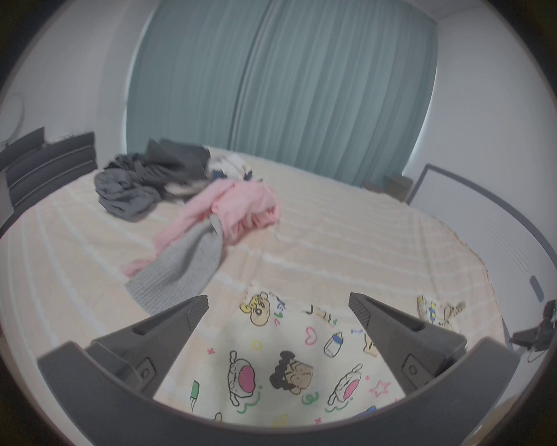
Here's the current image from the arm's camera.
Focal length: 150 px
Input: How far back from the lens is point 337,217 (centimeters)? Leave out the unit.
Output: 52
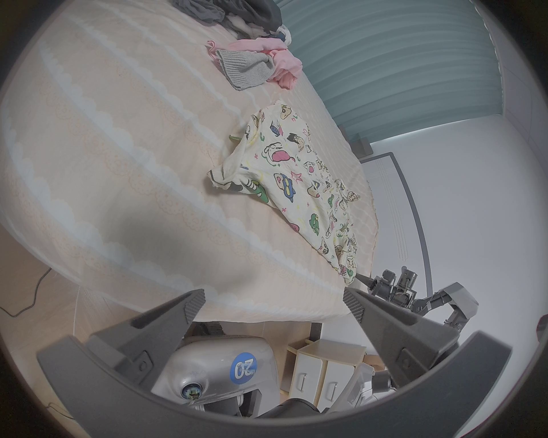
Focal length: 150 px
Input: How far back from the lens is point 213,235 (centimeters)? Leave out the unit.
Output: 15
